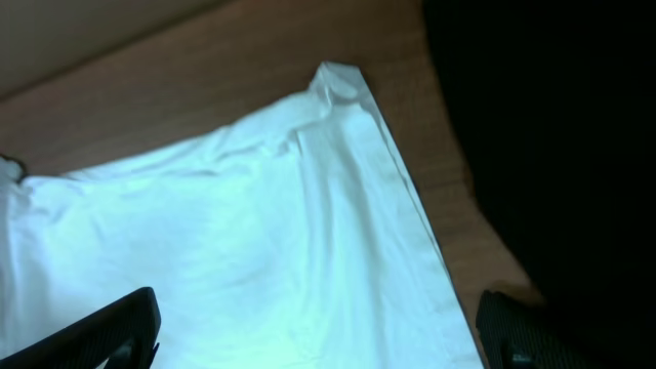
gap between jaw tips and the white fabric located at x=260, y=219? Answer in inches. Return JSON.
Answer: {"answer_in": 9.7}
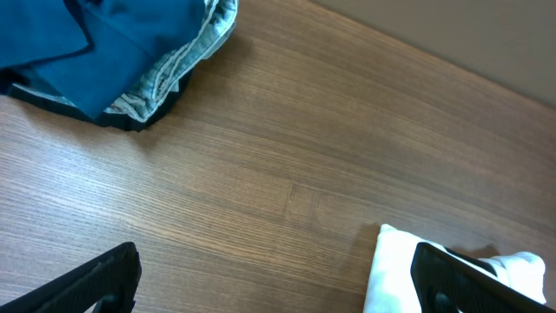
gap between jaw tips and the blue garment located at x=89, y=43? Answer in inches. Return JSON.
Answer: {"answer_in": 9.3}
